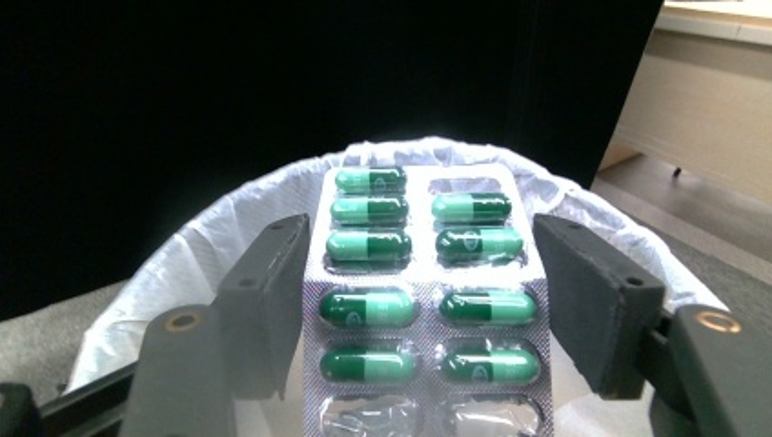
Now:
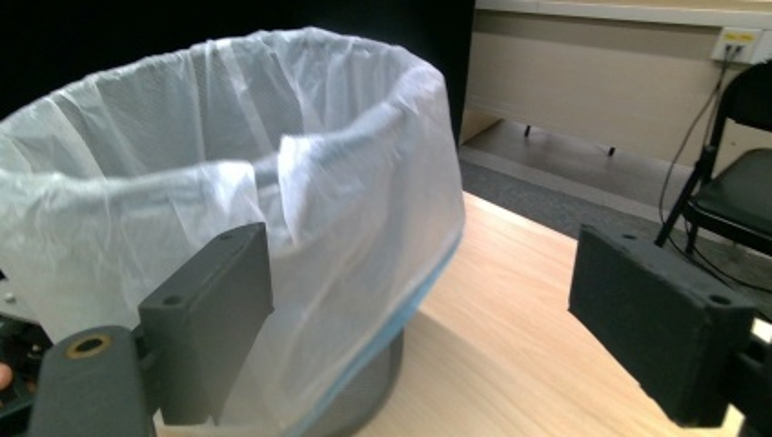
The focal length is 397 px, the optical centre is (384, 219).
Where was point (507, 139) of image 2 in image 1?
[649, 176]
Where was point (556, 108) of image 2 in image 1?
[731, 156]
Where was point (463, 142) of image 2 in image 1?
[597, 174]
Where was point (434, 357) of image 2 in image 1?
out of view
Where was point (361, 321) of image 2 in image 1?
out of view
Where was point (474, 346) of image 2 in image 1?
out of view
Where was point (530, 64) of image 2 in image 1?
[706, 100]
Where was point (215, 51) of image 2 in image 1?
[373, 160]
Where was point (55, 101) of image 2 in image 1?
[186, 238]
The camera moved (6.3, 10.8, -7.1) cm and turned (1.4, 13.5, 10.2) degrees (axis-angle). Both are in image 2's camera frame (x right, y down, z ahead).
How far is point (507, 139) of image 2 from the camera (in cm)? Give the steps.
Same point in image 1: (649, 176)
Lens distortion: small
Corrected for the turn = (649, 176) rotated by (-1.4, -13.5, -10.2) degrees = (521, 157)
Disparity in y = 157 - 139 = 18 px
Pixels from centre = 157 - 219 = -62 px
Depth = (focal length * move down - pixels from centre * move ahead) / disparity = (397 * 10.8 - (-62) * (-7.1)) / 18 = (4287.6 - 440.2) / 18 = 3847.4 / 18 = 213.7 cm
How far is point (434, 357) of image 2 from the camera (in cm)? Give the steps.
Same point in image 1: out of view, so can't triangulate
Depth ≈ 38.1 cm
